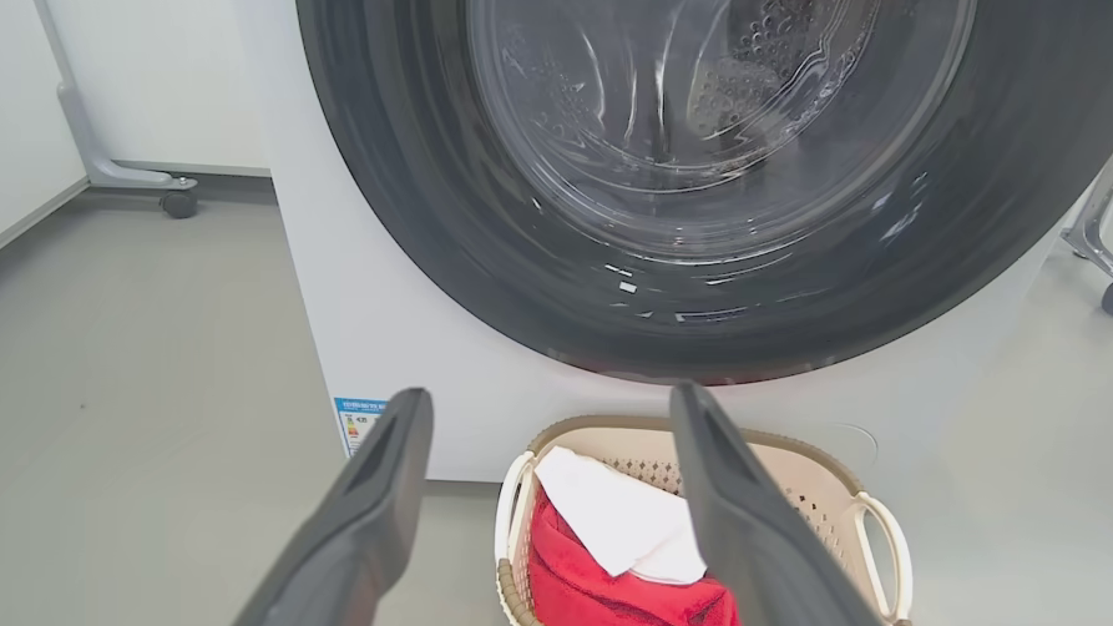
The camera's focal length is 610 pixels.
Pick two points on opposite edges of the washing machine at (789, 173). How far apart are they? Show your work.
Real span ~ 50.1 cm
Edges: (272, 173), (1096, 173)
Apparent span = 1096 - 272 = 824 px
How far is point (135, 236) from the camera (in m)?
1.088
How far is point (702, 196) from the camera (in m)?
0.455
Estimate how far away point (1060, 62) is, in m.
0.296
